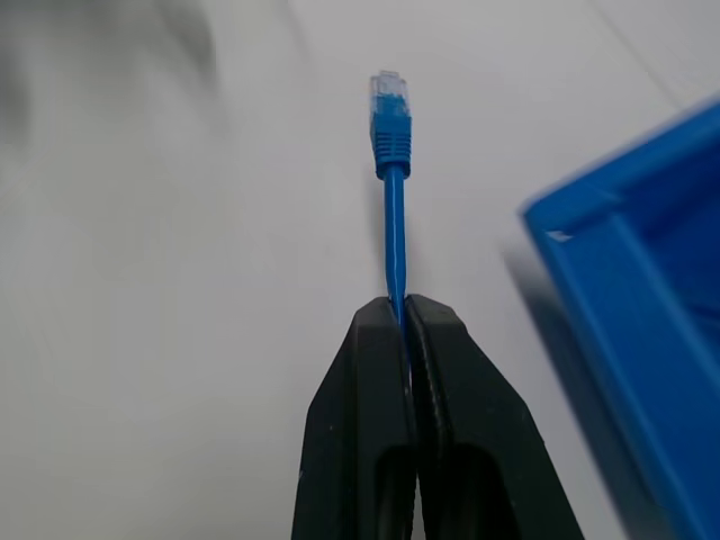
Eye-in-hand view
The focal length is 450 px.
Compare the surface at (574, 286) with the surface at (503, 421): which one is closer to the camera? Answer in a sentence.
Looking at the surface at (574, 286) and the surface at (503, 421), what sits nearer the lens is the surface at (503, 421).
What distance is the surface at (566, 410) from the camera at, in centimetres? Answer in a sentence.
From the look of it, the surface at (566, 410) is 15.9 centimeters from the camera.
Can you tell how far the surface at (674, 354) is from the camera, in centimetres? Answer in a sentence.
The estimated depth of the surface at (674, 354) from the camera is 11.7 centimeters.
